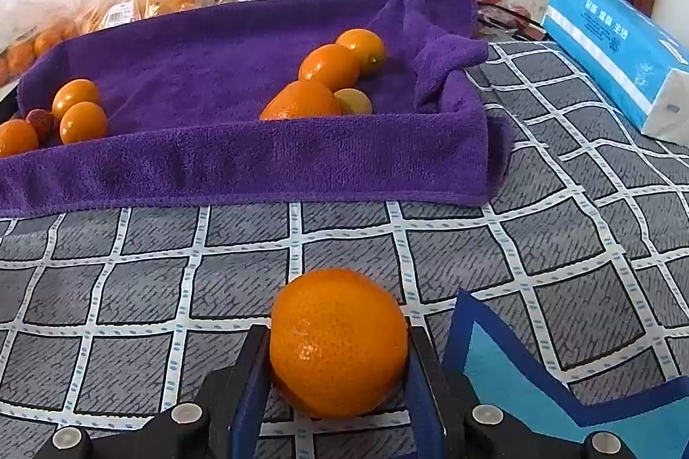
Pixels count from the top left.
Can I get the width of the orange located at (338, 331)?
=> 1.4 inches
Q: distance between the blue tissue pack located at (653, 78) and the orange located at (338, 331)?
=> 9.5 inches
For this photo, is the orange located at (338, 331) or the blue tissue pack closer to the camera?
=> the orange
From this vantage point, how far off is the purple towel-lined tray?
=> 10.2 inches
